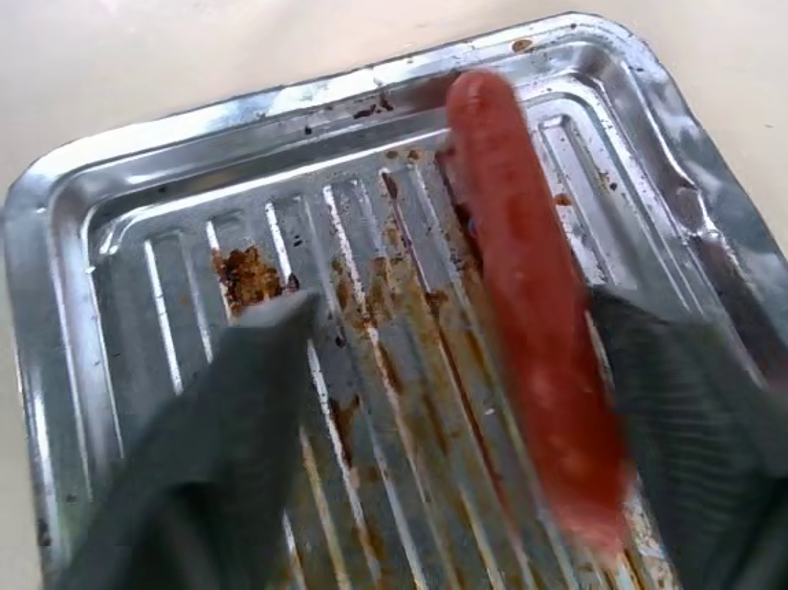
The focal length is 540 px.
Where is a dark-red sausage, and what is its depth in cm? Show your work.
Position in the image: (536, 287)
Opposite edges: (474, 72), (607, 550)
Apparent size = √((607 - 474)² + (550 - 72)²) = 496 px
Real size ≈ 9.6 cm
Depth = focal length × real size / apparent size = 540 × 9.6 / 496 = 10.5 cm
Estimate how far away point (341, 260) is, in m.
0.119
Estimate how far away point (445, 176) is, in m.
0.128
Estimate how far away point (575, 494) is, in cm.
8.8
